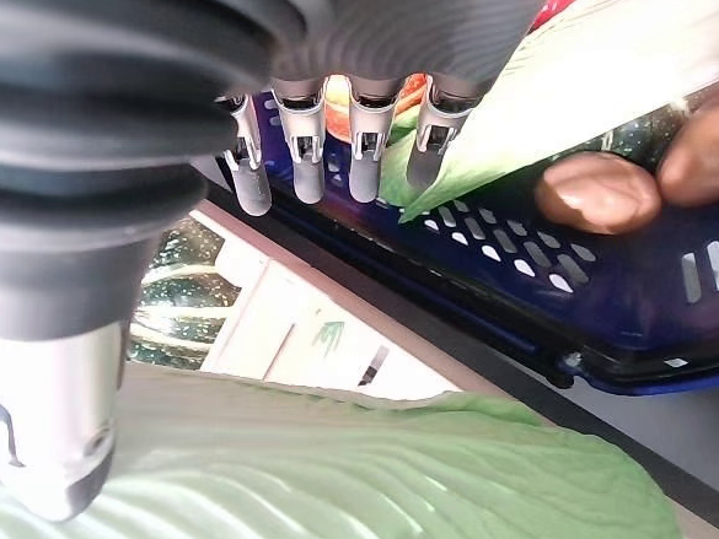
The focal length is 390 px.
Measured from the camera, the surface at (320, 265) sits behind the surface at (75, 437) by 24.0 cm.
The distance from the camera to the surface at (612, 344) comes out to 24.4 cm.
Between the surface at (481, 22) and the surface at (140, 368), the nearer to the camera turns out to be the surface at (481, 22).
